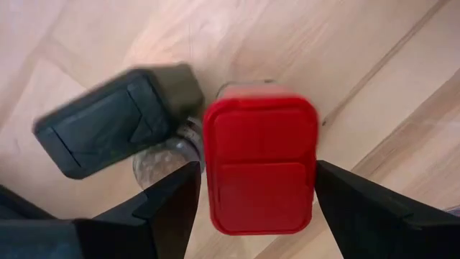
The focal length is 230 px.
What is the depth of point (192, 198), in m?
0.098
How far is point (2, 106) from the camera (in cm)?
17.3
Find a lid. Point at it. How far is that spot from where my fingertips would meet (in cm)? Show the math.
Where the fingertips would meet: pixel (253, 172), depth ≈ 11.0 cm
Lid: pixel (261, 129), depth ≈ 9.3 cm
Forward = object depth − fingertip depth = 9.3 − 11.0 = -1.7 cm
Right of the fingertips ≈ 0.2 cm
Down from the fingertips ≈ -2.0 cm
Total distance = √(forward² + right² + down²) = √((-1.7)² + 0.2² + (-2.0)²) = 2.6 cm
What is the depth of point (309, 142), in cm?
9.4
